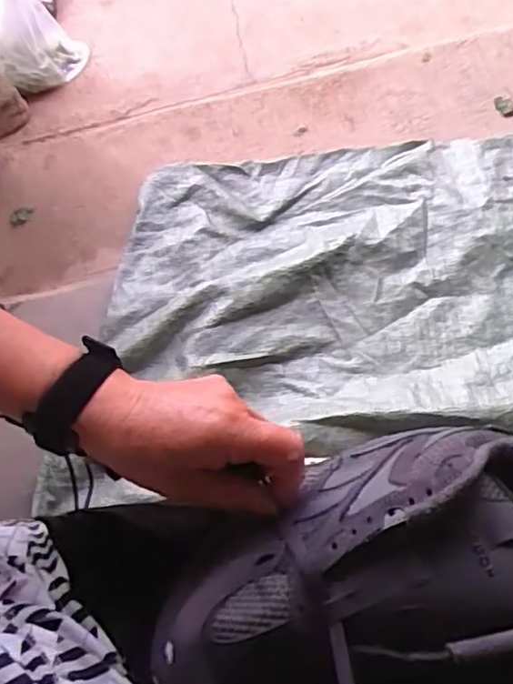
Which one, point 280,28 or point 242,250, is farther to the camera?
point 280,28

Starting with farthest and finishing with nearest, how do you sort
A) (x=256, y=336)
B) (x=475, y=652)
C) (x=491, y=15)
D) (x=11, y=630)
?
(x=491, y=15)
(x=256, y=336)
(x=11, y=630)
(x=475, y=652)

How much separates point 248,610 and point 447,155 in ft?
2.965

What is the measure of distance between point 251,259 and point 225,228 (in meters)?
0.080

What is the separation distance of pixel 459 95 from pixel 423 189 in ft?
0.925

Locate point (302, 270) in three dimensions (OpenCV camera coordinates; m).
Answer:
(0.068, -0.106, 0.915)

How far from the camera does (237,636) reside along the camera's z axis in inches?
13.12

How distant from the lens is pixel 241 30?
1428 millimetres

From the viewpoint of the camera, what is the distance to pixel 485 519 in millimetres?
329

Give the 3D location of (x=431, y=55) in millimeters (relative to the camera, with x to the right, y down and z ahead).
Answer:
(353, -579, 1207)

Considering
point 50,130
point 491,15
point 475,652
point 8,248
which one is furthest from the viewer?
point 491,15

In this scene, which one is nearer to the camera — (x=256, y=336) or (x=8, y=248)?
(x=256, y=336)

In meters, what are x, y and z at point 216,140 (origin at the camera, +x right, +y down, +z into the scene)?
(-0.074, -0.365, 1.110)

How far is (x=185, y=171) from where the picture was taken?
103.3 cm

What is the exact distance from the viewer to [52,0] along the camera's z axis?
4.548 feet

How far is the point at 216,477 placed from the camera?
1.213 ft

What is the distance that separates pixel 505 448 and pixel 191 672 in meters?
0.206

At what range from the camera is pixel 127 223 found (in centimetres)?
102.9

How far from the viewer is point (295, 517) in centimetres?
36.8

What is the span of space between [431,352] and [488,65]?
0.666 metres

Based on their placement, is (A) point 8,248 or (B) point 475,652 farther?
(A) point 8,248

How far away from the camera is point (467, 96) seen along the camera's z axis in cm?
113.7

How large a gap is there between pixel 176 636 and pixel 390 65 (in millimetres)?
1148
